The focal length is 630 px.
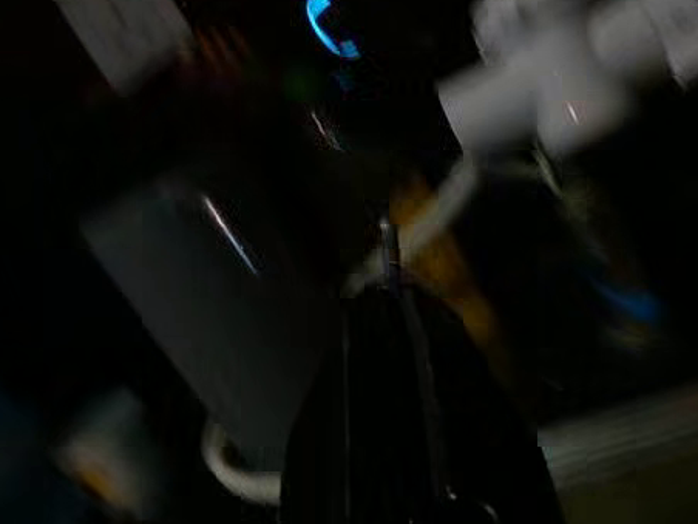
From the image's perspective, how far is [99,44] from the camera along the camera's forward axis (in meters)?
0.477

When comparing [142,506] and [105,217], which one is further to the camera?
[142,506]

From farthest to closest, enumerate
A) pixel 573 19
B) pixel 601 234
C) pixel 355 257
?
pixel 355 257
pixel 601 234
pixel 573 19

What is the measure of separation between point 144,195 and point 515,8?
251 millimetres

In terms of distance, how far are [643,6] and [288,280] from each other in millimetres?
277

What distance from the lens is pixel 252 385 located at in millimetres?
408

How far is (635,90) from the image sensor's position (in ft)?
0.641

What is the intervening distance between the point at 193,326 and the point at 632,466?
274 millimetres

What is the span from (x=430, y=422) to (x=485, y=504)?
11 millimetres

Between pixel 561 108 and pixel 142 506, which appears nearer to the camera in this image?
pixel 561 108

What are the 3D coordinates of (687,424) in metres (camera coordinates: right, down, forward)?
(0.194, 0.093, 0.367)

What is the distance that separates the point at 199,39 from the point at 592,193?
0.298 meters

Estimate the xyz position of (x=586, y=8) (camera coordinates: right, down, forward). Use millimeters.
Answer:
(75, -81, 193)

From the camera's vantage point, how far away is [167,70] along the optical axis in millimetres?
470

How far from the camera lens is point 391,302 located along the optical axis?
9.6cm

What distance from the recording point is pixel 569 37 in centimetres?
19.3

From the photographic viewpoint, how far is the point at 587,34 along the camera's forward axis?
192mm

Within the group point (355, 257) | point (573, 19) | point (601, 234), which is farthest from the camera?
point (355, 257)

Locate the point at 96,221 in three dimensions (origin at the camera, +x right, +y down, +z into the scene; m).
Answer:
(-0.157, -0.025, 0.384)

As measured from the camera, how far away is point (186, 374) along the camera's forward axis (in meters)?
0.420

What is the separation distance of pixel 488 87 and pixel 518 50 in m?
0.015

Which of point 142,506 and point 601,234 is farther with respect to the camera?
point 142,506

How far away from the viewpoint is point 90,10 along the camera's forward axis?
469 millimetres
